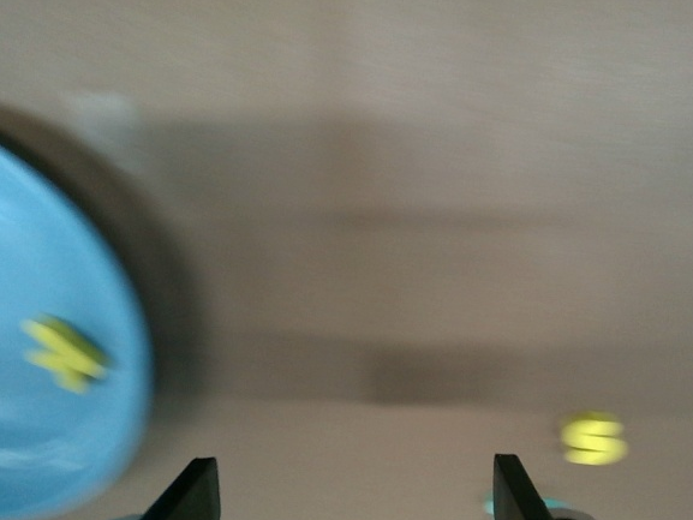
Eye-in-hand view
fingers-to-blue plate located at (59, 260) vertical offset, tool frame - 7 cm up.
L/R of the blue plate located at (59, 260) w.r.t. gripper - Left.
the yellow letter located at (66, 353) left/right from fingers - 14 cm to the left.
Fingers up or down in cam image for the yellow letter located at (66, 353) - Up.
